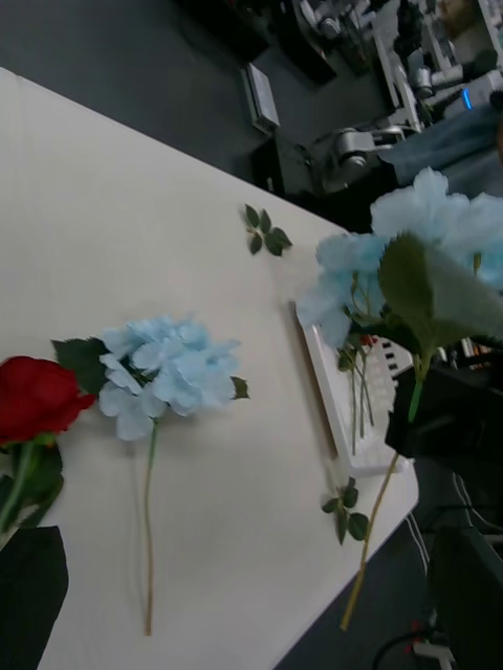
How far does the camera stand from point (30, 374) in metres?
0.315

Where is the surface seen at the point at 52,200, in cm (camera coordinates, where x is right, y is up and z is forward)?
(-21.2, 14.6, 44.1)

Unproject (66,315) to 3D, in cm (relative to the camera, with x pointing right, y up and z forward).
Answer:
(-18.6, 2.0, 41.8)

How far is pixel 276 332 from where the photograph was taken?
71.6cm

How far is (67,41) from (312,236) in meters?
1.341

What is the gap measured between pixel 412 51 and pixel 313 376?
1.790 meters

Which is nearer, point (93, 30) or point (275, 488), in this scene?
point (275, 488)

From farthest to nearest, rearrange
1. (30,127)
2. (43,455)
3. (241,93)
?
(241,93)
(30,127)
(43,455)

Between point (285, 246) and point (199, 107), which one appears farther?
point (199, 107)

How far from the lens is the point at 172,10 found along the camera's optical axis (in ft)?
7.052

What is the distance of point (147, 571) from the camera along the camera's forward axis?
41.2 centimetres

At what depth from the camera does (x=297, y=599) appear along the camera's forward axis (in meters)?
0.572

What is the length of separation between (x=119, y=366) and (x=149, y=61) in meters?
2.008

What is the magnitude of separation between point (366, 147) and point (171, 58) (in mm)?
1069

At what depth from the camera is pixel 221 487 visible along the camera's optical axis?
52.1 centimetres

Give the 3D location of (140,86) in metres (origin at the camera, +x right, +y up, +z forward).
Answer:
(-0.475, 1.095, 1.786)

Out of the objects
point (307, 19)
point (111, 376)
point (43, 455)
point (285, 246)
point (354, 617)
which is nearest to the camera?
point (43, 455)

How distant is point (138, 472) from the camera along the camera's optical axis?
434 mm

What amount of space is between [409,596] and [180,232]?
2.802 meters

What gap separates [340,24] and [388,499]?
164.73 inches

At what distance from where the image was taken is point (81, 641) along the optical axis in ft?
1.140

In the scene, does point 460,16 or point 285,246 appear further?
point 460,16

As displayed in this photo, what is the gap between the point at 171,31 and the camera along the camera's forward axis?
2.095 meters
